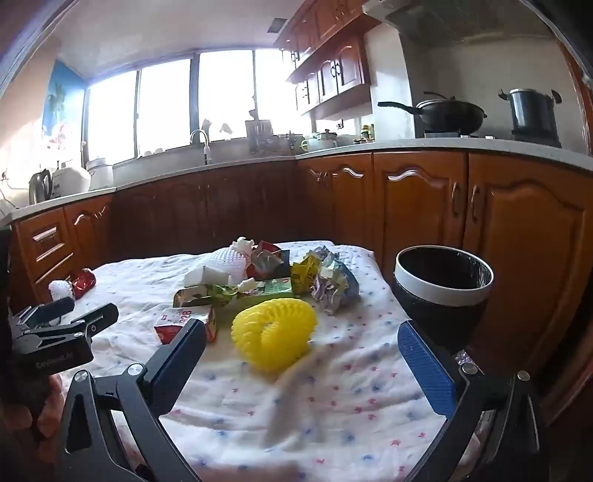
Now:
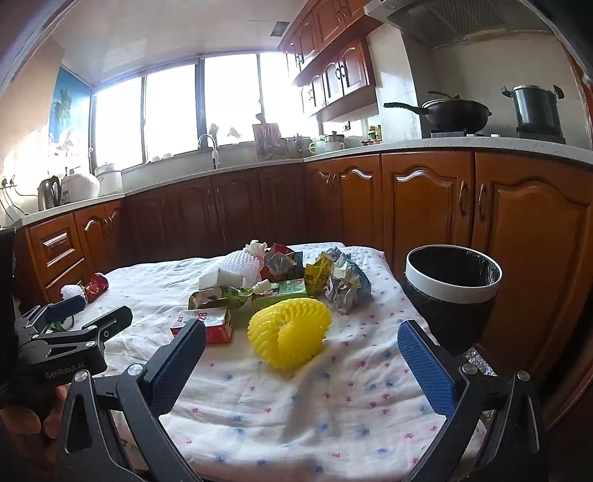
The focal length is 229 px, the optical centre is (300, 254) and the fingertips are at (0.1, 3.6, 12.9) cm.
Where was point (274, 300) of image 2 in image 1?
[259, 300]
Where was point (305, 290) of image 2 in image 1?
[291, 290]
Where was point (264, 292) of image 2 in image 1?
[249, 291]
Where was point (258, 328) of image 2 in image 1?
[241, 328]
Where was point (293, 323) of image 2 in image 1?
[278, 324]
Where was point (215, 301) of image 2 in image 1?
[200, 300]
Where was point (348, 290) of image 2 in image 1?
[335, 290]
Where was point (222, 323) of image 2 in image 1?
[206, 322]
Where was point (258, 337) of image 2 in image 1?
[241, 338]
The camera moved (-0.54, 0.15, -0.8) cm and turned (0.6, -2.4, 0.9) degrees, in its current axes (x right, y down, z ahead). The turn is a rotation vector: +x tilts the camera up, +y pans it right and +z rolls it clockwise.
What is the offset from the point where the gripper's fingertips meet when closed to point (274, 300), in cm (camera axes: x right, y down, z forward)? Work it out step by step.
Same point in image 1: (259, 300)
Lens distortion: small
Without the rotation = (259, 300) rotated by (-0.6, 2.4, -0.9) degrees = (269, 303)
Parallax in x = 269 - 274 = -5 px, too small to triangulate
Estimated depth ≈ 33.5 cm
Right of the camera ≈ -3.9 cm
Down from the camera ≈ 6.9 cm
From the fingertips = (right, down, depth) - fingertips = (-3.9, 6.9, 33.5) - (0.1, 3.6, 12.9) = (-4.0, 3.3, 20.6) cm
Between the fingers? no
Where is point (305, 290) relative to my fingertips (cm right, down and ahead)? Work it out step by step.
Same point in image 1: (291, 290)
Lens distortion: small
Without the rotation = (291, 290) rotated by (-0.6, 2.4, -0.9) degrees = (301, 292)
Parallax in x = 301 - 305 = -4 px, too small to triangulate
Estimated depth ≈ 33.9 cm
Right of the camera = (x - centre x) · depth / focal length = (305 - 300) · 33.9 / 229 = 0.7 cm
Down from the camera = (y - centre y) · depth / focal length = (290 - 254) · 33.9 / 229 = 5.3 cm
From the fingertips = (right, down, depth) - fingertips = (0.7, 5.3, 33.9) - (0.1, 3.6, 12.9) = (0.6, 1.7, 21.0) cm
Between the fingers? no
